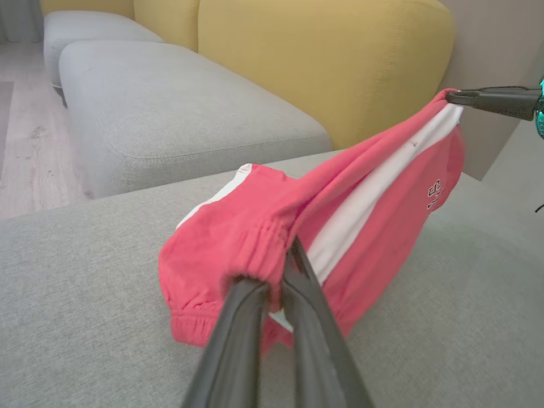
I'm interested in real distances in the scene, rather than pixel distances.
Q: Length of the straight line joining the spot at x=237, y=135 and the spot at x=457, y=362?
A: About 528 millimeters.
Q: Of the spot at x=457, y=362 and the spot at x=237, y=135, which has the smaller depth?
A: The spot at x=457, y=362.
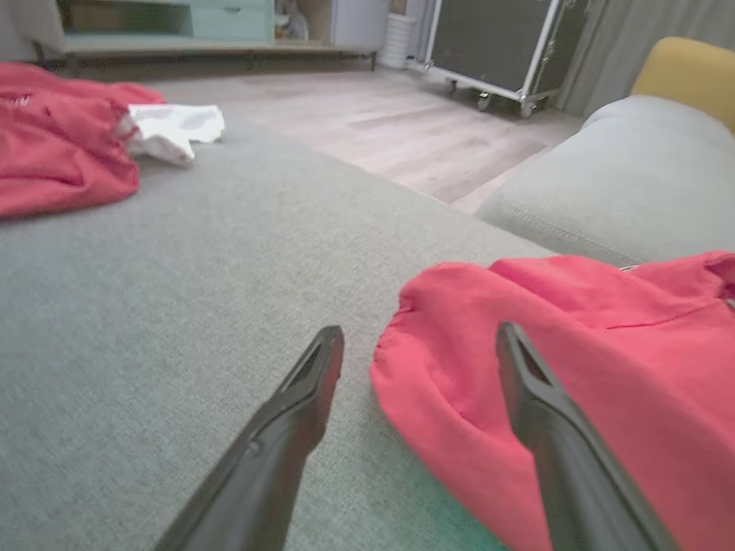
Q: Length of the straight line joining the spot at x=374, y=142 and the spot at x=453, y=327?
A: About 1590 millimeters.
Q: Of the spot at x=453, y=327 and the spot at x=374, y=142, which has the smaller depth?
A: The spot at x=453, y=327.
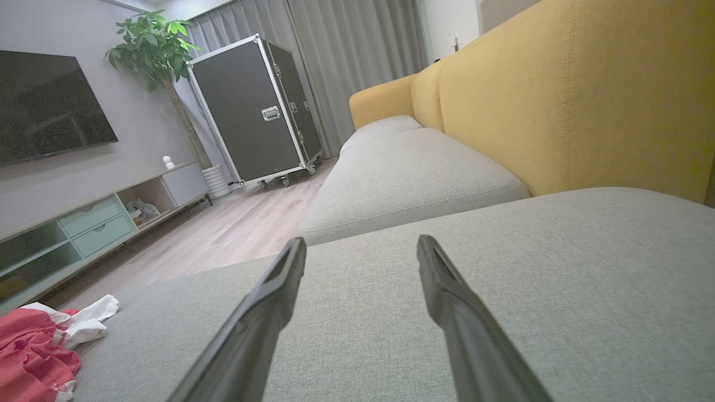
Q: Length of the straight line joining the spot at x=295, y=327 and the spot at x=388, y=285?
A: About 108 millimeters.
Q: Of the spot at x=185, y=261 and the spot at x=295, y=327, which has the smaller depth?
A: The spot at x=295, y=327.
